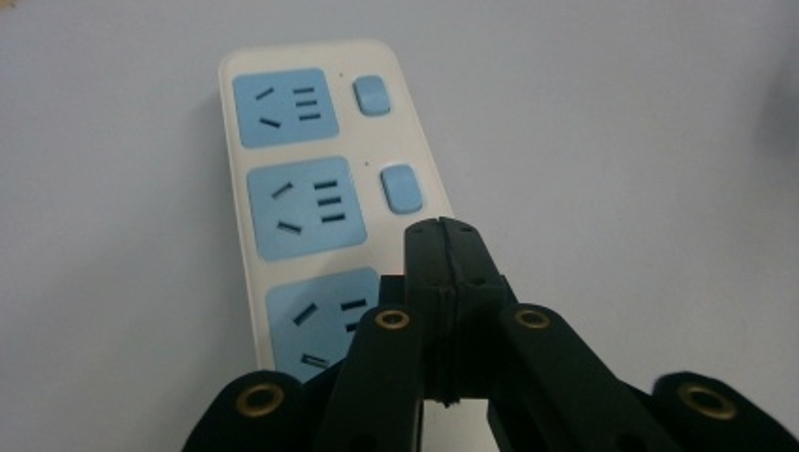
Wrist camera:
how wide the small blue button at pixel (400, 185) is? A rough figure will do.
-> 0.01 metres
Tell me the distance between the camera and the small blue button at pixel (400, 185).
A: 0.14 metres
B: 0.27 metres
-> A: 0.14 metres
